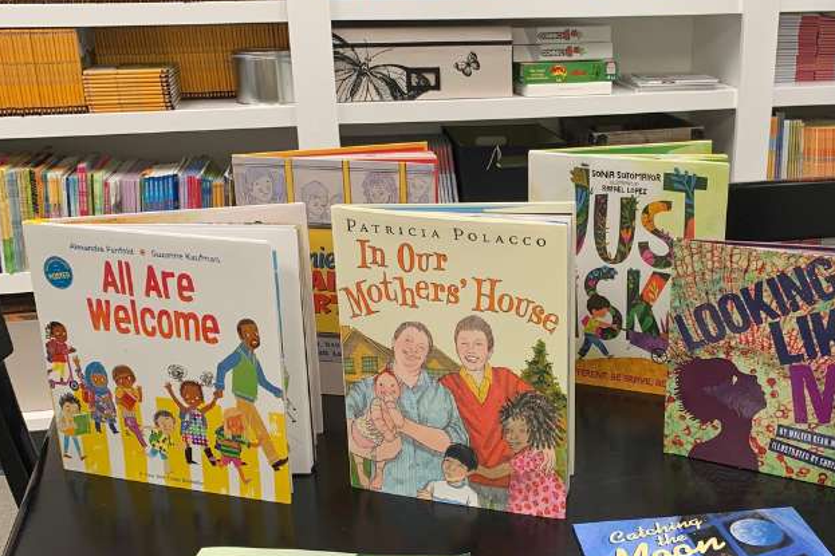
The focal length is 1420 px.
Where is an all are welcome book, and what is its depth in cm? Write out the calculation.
Pixel: (181, 347)
Endpoints: (71, 221), (288, 500)
Span in the image = √((288 − 71)² + (500 − 221)²) = 353 px
Real span ≈ 30.5 cm
Depth = focal length × real span / span in the image = 1420 × 30.5 / 353 = 122.7 cm
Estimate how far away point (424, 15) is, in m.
2.47
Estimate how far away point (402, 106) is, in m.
2.51
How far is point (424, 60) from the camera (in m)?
2.53
